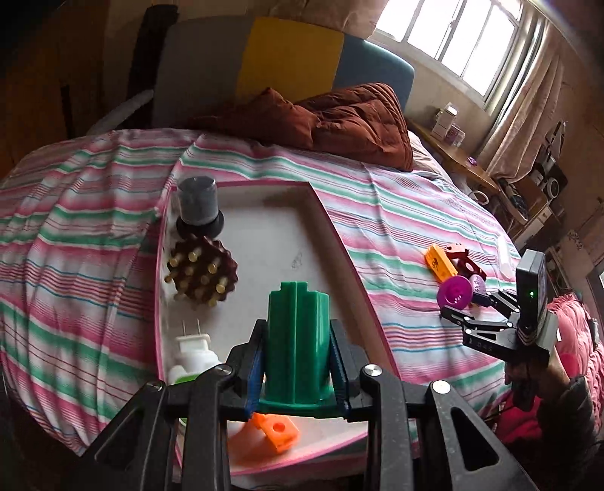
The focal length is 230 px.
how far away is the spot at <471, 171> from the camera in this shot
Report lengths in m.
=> 0.824 m.
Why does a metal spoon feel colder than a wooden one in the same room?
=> Metal conducts heat away from your hand faster than wood does.
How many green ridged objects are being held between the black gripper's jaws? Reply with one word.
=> One
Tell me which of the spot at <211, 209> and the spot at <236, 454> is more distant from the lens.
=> The spot at <211, 209>.
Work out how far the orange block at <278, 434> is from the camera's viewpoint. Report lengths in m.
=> 0.124 m.
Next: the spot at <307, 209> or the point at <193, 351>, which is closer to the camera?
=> The point at <193, 351>.
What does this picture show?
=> It shows a bedroom where handheld grippers are being used to handle small colorful objects on and around a tray on a bed.
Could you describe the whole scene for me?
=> A black gripper holds a green ridged object above a white, pink-edged tray on a bed with a striped cover. The tray holds several items, including a dark brown knobbly one and an orange one, and a brown quilted item lies near the headboard. On the right, a hand holds another black gripper near some small colorful objects, and a bright window is behind.
